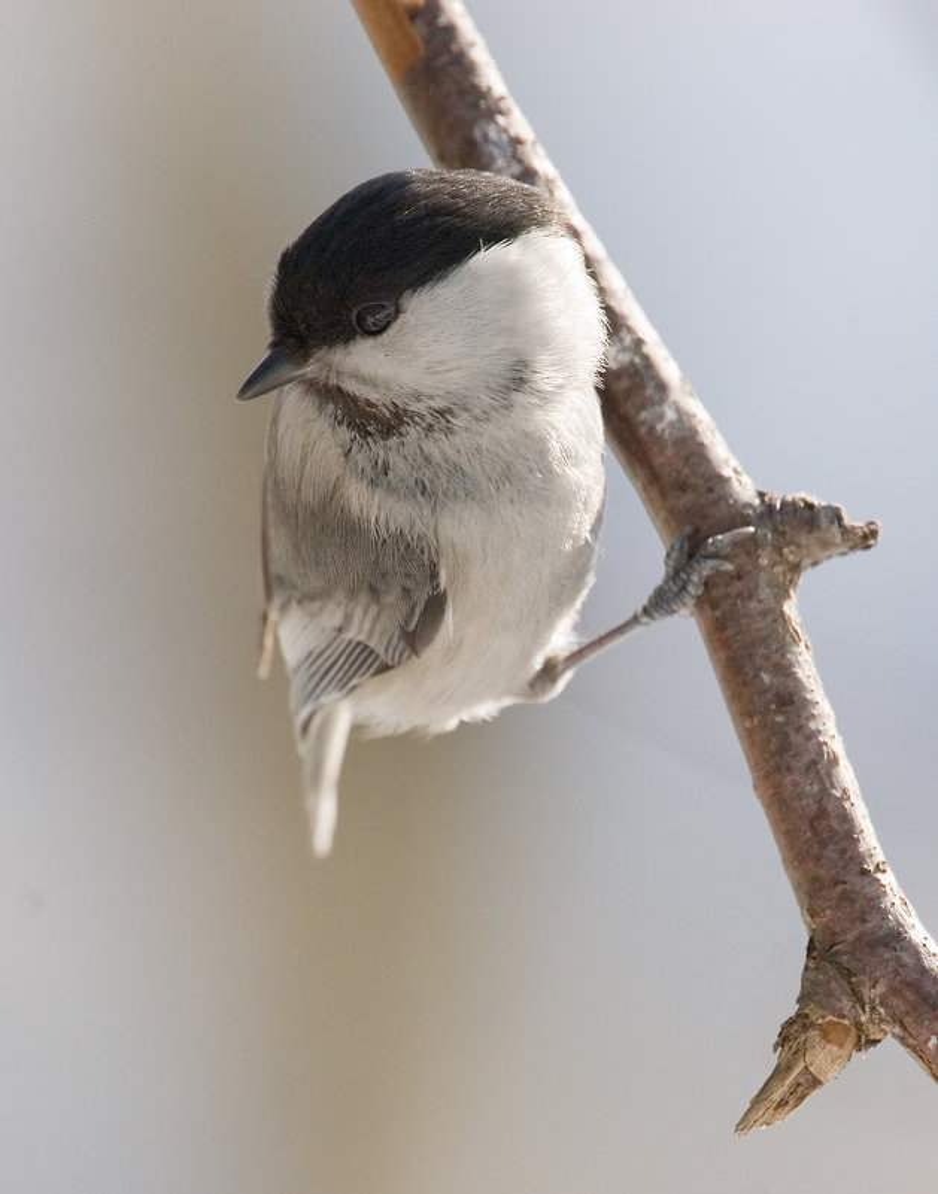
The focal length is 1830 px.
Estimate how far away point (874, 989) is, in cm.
17.5
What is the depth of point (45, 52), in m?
0.29
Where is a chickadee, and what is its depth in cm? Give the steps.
Location: (430, 462)
Edge pixels: (328, 850), (454, 170)
Size in the image = √((454 − 328)² + (850 − 170)²) = 692 px
True size ≈ 7.8 cm
Depth = focal length × true size / size in the image = 1830 × 7.8 / 692 = 20.6 cm
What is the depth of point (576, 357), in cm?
20.4
